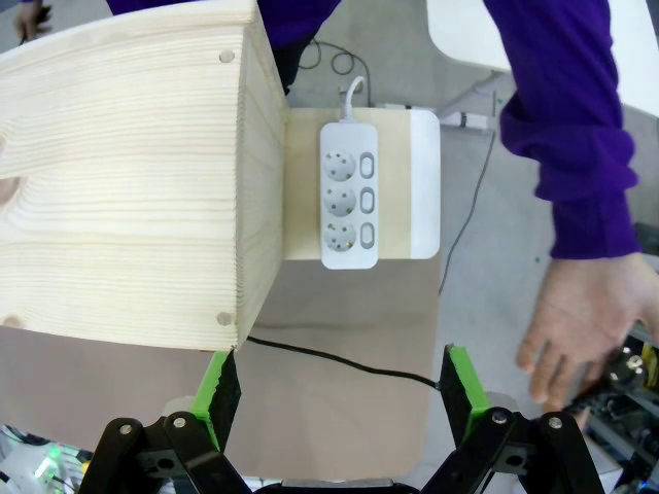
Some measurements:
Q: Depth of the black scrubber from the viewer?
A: Not visible
Q: the power strip further than 0.2 meters from cam
A: Yes
Q: What's the depth to point (401,446)?
A: 0.592 meters
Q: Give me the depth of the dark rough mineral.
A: Dark rough mineral not visible
Q: Point to a can, then give the depth in metres.
A: Not in the image
